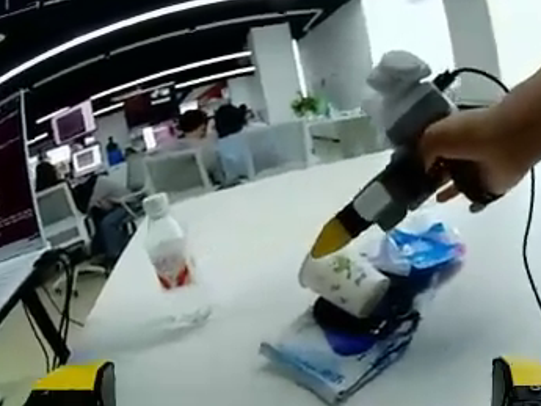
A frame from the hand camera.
**Question:** How far off is the bottle at (168, 250) from whoever took this picture? (Unit: meters) No need to be exact. Leave out the unit.
**Answer:** 0.38

**Question:** What's the grasp width for the paper cup at (345, 278)? (Unit: meters) No need to be exact. Leave out the unit.
**Answer:** 0.06

**Question:** Looking at this picture, how long is the paper cup at (345, 278)? (Unit: meters) No need to be exact. Leave out the unit.
**Answer:** 0.09

**Question:** What is the depth value of the paper cup at (345, 278)? (Unit: meters) No need to be exact. Leave out the unit.
**Answer:** 0.34

